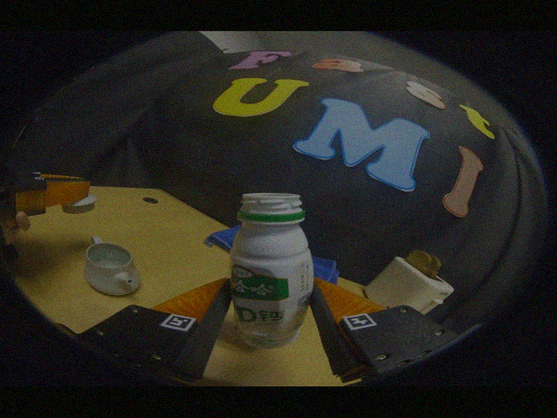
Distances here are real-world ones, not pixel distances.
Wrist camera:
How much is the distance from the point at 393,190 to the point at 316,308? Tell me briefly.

Looks like 18.4 in.

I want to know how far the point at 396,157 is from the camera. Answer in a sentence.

It's 17.5 in away.

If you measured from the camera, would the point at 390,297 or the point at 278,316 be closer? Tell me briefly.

Looks like the point at 278,316.

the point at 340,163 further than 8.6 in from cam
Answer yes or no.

yes

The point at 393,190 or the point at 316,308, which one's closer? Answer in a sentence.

Pretty sure it's the point at 316,308.

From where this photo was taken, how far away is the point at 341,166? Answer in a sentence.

I'd say 19.4 in.

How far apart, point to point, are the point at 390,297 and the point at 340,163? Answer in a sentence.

My estimate is 16.0 in.

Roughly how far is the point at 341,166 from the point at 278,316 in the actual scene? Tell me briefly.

approx 18.5 in

